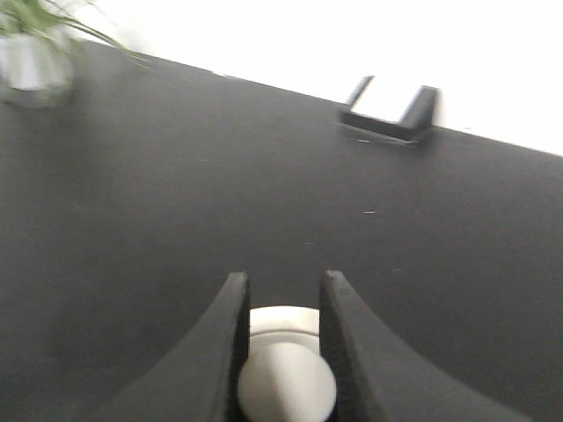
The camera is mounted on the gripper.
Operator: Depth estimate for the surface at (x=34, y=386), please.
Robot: Approximately 37.5 centimeters.
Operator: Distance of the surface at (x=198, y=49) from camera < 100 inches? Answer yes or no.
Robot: Yes.
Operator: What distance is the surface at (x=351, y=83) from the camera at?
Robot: 87.9 centimeters or so.
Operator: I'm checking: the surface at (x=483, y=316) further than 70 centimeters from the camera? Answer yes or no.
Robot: No.
